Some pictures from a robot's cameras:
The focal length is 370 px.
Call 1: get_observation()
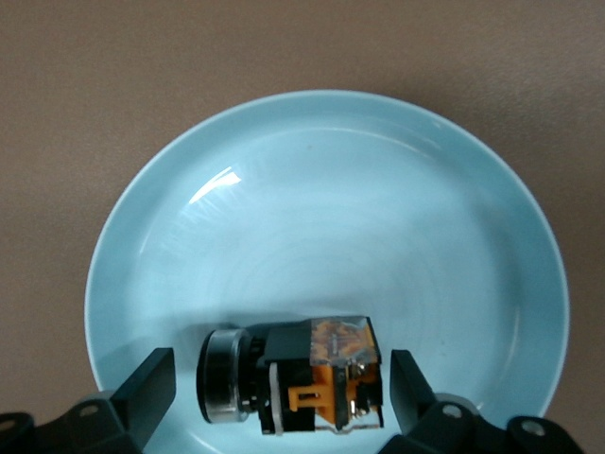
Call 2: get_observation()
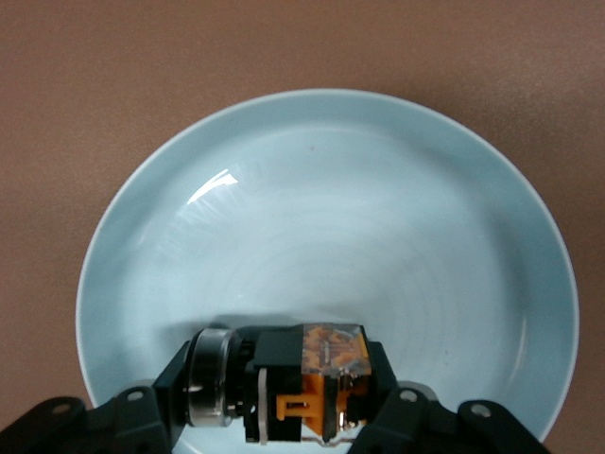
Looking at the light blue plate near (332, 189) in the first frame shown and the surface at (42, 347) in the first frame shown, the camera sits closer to the light blue plate near (332, 189) in the first frame shown.
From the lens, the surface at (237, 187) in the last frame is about 0.136 meters away.
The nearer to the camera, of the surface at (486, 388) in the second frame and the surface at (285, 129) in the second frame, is the surface at (285, 129) in the second frame.
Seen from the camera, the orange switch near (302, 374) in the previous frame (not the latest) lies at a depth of 0.127 meters.
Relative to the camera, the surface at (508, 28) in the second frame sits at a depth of 0.131 meters.
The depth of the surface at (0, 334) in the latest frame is 0.160 meters.
